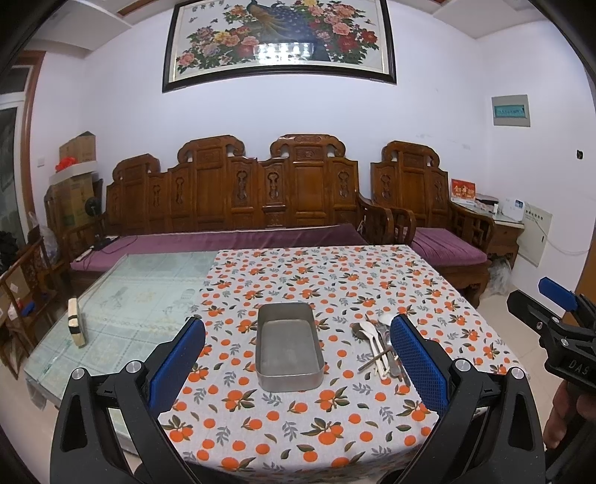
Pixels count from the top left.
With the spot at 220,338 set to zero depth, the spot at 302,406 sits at -6.0 inches.
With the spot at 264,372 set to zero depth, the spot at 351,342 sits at 2.9 inches.
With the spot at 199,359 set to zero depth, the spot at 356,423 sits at -5.0 inches.
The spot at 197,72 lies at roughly 47.4 inches from the camera.
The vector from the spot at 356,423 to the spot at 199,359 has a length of 13.3 inches.
